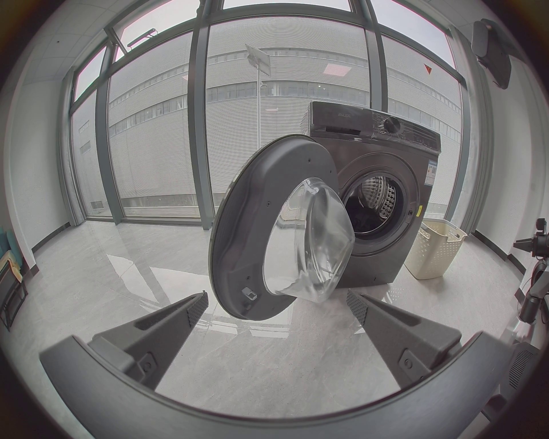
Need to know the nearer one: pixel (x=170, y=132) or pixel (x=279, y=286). Pixel (x=279, y=286)
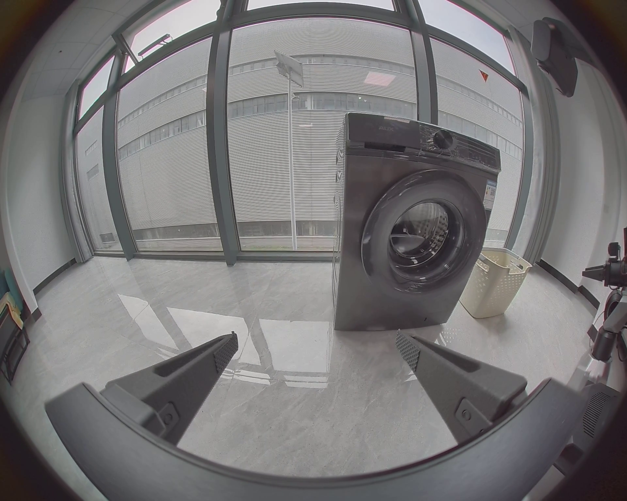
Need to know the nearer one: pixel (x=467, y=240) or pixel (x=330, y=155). Pixel (x=467, y=240)
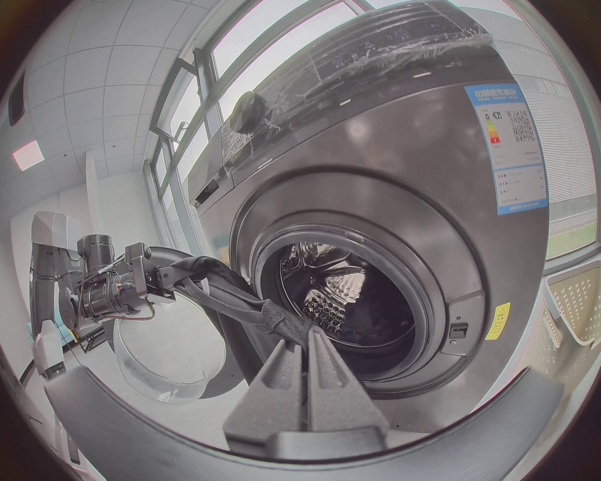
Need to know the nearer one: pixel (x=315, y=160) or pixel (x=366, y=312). Pixel (x=315, y=160)
